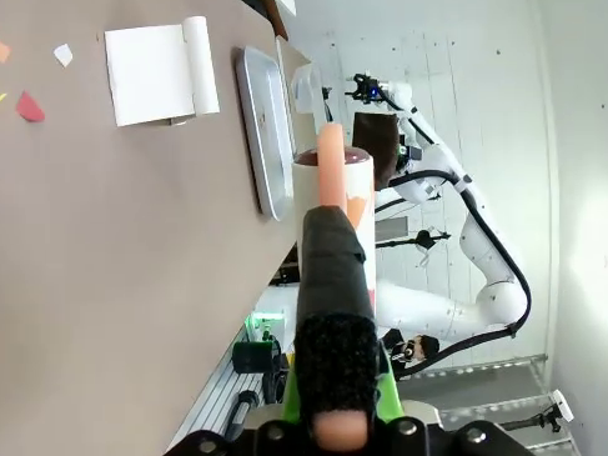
Query: How far from the camera would you say the spot at pixel [426, 95] is?
Result: approximately 373 cm
Query: Could you estimate how far the spot at pixel [591, 68] is from the camera?
Result: approximately 256 cm
Query: Is the spot at pixel [534, 159] more distant from the camera than 300 cm?
Result: yes
Query: I'd like to know the distance between the spot at pixel [502, 35] and the spot at pixel [426, 95].
Result: approximately 89 cm
Query: Report the depth value at the spot at pixel [502, 35].
Result: approximately 345 cm
Query: What's the spatial distance between the spot at pixel [236, 357] and the spot at pixel [192, 369]?
Result: approximately 53 cm
